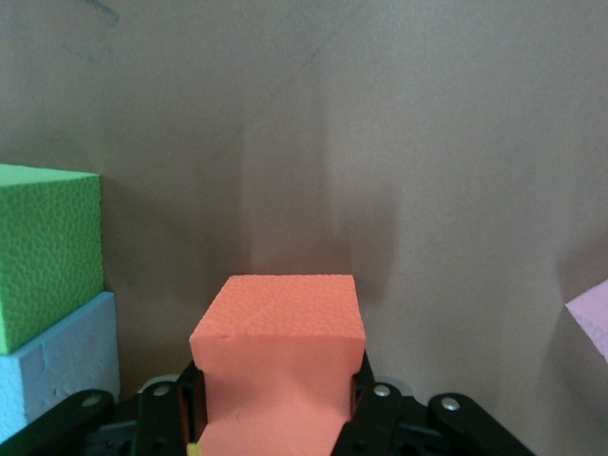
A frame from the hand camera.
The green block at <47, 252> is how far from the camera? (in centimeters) 14cm
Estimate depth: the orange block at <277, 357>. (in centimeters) 13cm
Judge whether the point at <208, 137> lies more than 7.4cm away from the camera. Yes
